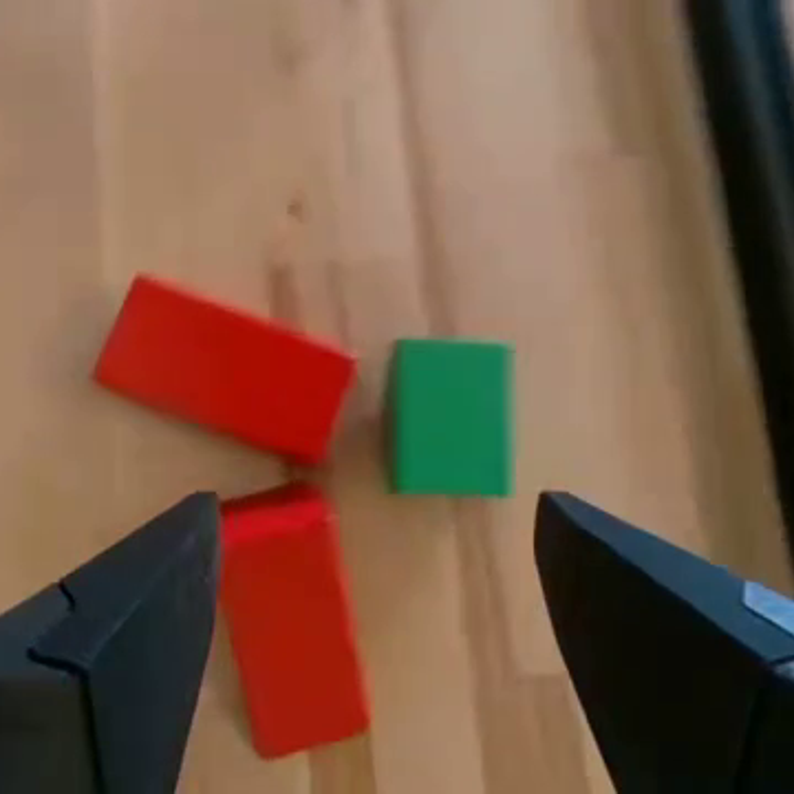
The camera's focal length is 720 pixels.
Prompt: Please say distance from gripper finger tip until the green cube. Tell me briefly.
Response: The green cube sits 7.1 centimeters from the gripper's fingertips.

